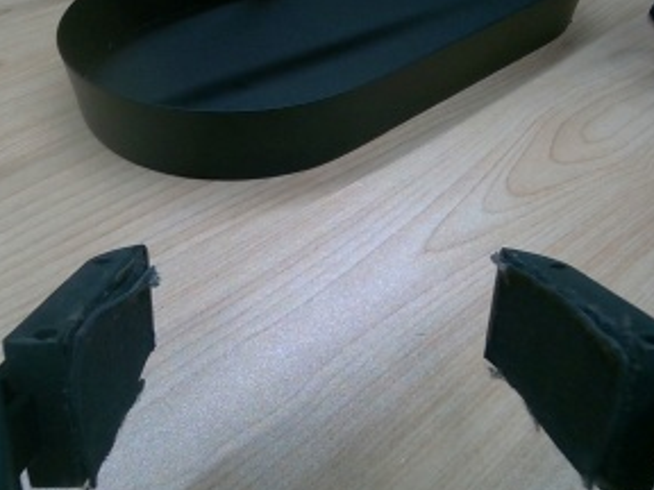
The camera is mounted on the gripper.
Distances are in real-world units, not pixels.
how far apart the spot at <371, 468> and the spot at <609, 66> Answer: Roughly 0.234 m in a straight line.
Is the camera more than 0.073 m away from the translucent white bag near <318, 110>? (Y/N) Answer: I don't see a translucent white bag.
